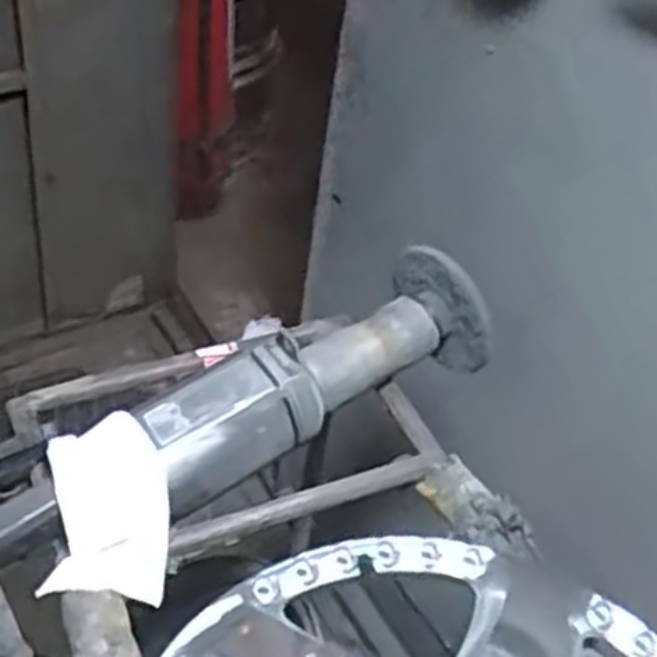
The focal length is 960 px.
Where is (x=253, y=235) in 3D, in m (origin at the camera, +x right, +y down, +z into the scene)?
(-0.180, -0.223, 2.282)

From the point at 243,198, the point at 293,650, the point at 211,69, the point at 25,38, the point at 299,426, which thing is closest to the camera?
the point at 293,650

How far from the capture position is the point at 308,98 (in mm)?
2193

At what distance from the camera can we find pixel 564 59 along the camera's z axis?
841mm

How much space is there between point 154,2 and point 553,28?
0.82m

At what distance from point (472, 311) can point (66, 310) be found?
105.3cm

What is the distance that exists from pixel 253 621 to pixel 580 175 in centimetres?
47.4

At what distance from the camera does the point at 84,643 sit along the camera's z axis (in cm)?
64.6

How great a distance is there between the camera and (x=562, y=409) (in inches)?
35.52

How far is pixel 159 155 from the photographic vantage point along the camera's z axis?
162.0 centimetres

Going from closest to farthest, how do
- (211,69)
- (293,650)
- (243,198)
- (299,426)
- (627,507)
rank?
(293,650) → (299,426) → (627,507) → (211,69) → (243,198)

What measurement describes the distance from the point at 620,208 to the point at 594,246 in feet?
0.14

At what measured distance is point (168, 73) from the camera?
1535 millimetres

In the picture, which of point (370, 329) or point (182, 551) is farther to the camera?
point (370, 329)

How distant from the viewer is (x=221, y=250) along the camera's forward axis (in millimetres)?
2285

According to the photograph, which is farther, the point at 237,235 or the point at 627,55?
the point at 237,235

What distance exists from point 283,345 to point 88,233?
3.256 feet

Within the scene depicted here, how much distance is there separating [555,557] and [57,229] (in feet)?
3.52

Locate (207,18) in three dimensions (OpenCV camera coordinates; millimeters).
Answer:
(-197, -504, 1532)

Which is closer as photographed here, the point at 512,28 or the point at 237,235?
the point at 512,28

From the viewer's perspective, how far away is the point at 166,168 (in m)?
1.65

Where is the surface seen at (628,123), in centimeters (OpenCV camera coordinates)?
(24.9, -17.1, 81.4)

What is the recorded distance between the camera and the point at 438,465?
2.629ft
